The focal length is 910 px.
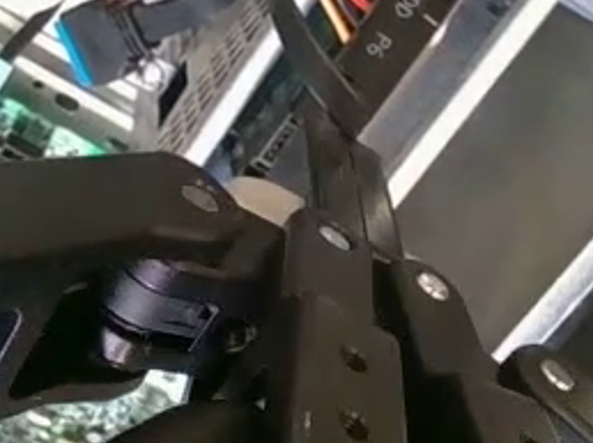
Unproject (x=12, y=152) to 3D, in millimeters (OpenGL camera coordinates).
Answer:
(-102, 25, -325)

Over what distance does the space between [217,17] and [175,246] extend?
138mm

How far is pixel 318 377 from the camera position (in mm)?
87

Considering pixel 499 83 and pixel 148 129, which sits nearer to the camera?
pixel 148 129

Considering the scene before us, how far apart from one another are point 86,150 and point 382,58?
0.18m

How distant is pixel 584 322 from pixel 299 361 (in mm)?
127

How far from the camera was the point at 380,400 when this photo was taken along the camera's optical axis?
0.290 feet

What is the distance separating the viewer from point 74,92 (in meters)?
0.33

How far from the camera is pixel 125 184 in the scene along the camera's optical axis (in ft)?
0.35

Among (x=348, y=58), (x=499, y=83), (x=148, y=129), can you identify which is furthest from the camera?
(x=499, y=83)

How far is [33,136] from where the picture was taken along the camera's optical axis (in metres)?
0.33

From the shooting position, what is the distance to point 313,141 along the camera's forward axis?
6.13 inches

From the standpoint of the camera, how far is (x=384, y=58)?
0.568 feet

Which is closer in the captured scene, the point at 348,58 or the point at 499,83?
the point at 348,58

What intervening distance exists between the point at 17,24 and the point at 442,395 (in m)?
0.26

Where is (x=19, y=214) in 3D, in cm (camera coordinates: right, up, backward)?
(-2.8, 0.1, -9.2)

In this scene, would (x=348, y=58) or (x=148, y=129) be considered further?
(x=148, y=129)

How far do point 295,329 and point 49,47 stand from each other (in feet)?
0.84

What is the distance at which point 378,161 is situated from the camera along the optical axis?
15.3 cm

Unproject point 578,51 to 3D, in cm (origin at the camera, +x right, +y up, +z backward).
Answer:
(8.4, 5.1, -27.0)

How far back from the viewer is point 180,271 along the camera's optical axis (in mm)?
107

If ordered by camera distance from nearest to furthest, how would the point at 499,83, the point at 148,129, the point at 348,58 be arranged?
the point at 348,58, the point at 148,129, the point at 499,83

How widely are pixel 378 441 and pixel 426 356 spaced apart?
1.08 inches
